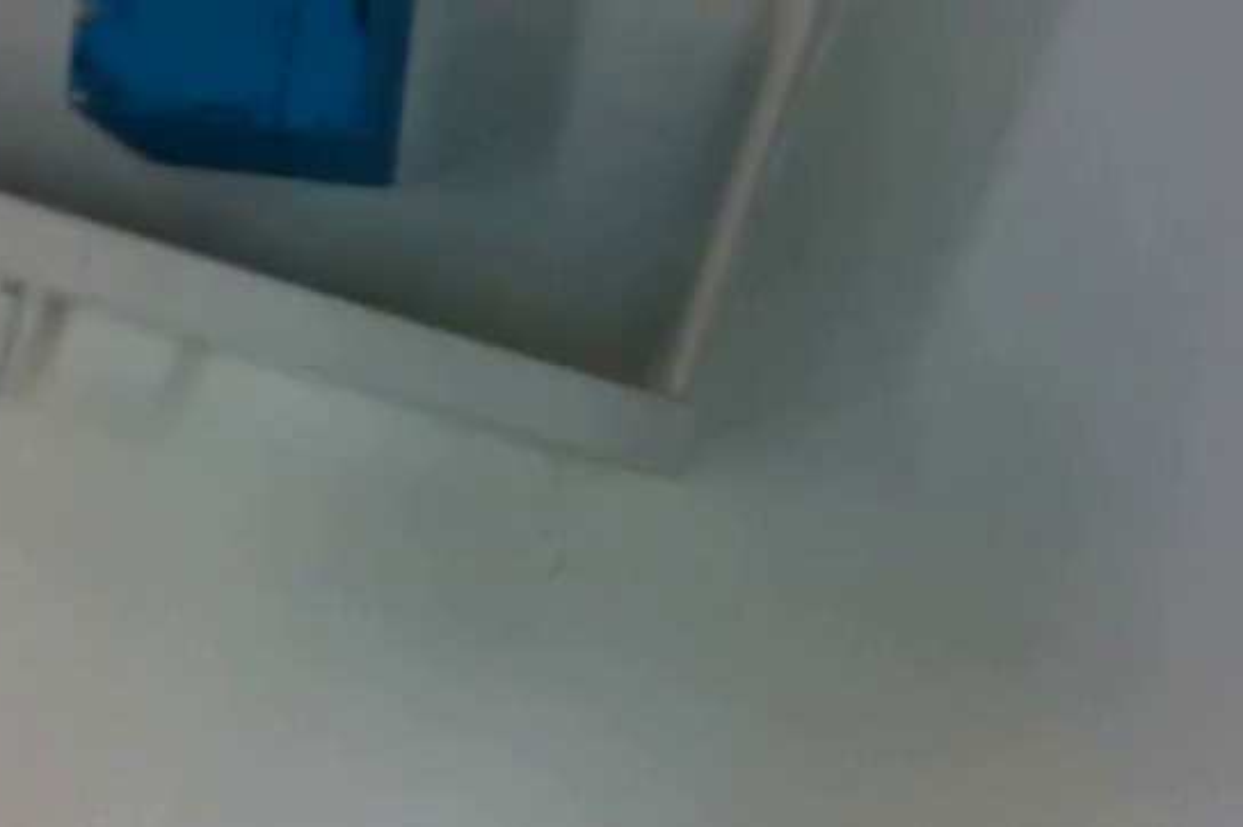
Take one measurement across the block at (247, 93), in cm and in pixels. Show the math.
Actual size ≈ 6.2 cm
Edges: (69, 93), (403, 93)
Apparent size = 403 − 69 = 334 px
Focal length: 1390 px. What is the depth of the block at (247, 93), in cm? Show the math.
Distance from the camera = focal length × actual size / apparent size = 1390 × 6.2 / 334 = 25.8 cm
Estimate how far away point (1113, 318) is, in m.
0.29
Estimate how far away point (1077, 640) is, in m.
0.29
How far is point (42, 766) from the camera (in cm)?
29.8
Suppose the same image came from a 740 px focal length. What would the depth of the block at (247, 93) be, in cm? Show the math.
Distance from the camera = focal length × actual size / apparent size = 740 × 6.2 / 334 = 13.7 cm
